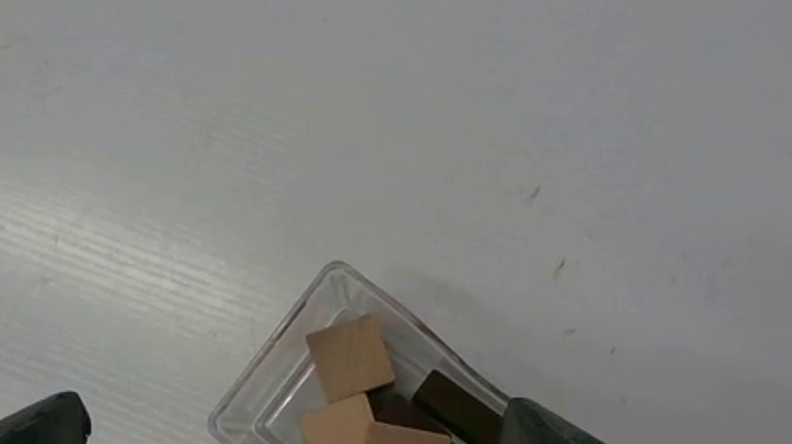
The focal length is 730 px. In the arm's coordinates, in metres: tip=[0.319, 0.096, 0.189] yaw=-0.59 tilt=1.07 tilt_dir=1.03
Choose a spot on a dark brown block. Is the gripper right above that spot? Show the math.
Dark brown block: at (473, 422)
Going straight down, the gripper lands at: (342, 436)
Gap right in the image ≈ 0.052 m
Gap up in the image ≈ 0.005 m
Image right, in the arm's axes = (cos(yaw), sin(yaw)) = (cos(-0.59), sin(-0.59)) = (0.831, -0.556)
Image up, in the arm's axes = (-sin(yaw), cos(yaw)) = (0.556, 0.831)
Move = gap right × image right + gap up × image up = 0.052 × (0.831, -0.556) + 0.005 × (0.556, 0.831) = (0.046, -0.025) m
Target = tip + move = (0.319, 0.096) + (0.046, -0.025) = (0.365, 0.071) m
Distance to move = √(0.046² + (-0.025)²) = 0.052 m
Lined up (within 0.02 m)? 0.052 ≥ 0.02, so no
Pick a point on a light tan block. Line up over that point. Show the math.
Light tan block: at (348, 352)
Going straight down, the gripper lands at: (342, 436)
Gap right in the image ≈ 0.003 m
Gap up in the image ≈ 0.035 m
Image right, in the arm's axes = (cos(yaw), sin(yaw)) = (cos(-0.59), sin(-0.59)) = (0.831, -0.556)
Image up, in the arm's axes = (-sin(yaw), cos(yaw)) = (0.556, 0.831)
Move = gap right × image right + gap up × image up = 0.003 × (0.831, -0.556) + 0.035 × (0.556, 0.831) = (0.022, 0.027) m
Target = tip + move = (0.319, 0.096) + (0.022, 0.027) = (0.341, 0.123) m
Distance to move = √(0.022² + 0.027²) = 0.035 m
Lined up to begin with (within 0.02 m)? 0.035 ≥ 0.02, so no
